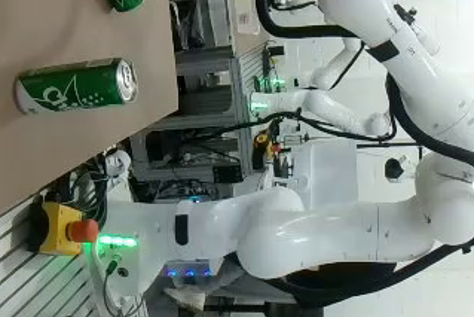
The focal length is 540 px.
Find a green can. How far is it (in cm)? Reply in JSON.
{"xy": [95, 84], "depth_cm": 54.5}
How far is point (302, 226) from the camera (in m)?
0.920
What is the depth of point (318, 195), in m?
2.946
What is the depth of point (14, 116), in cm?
56.7
